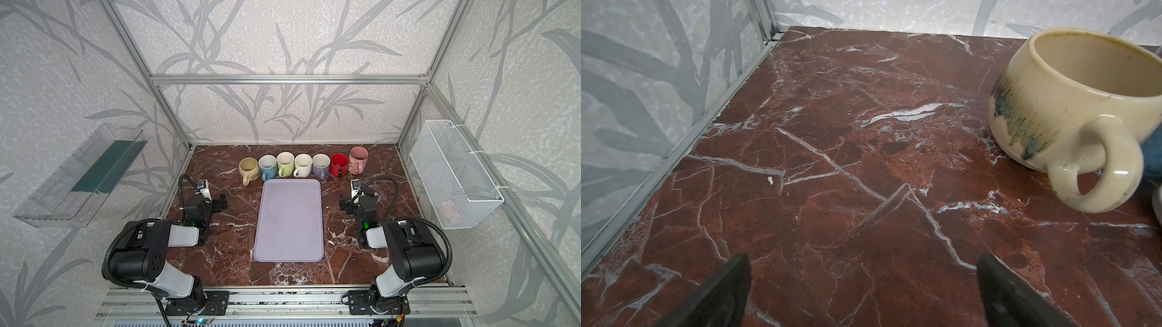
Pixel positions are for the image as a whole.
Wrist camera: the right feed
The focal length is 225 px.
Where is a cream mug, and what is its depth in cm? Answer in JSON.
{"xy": [1073, 106], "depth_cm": 14.1}
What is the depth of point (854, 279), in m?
0.154
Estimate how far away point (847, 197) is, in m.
0.192
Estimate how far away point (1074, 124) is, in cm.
14.4
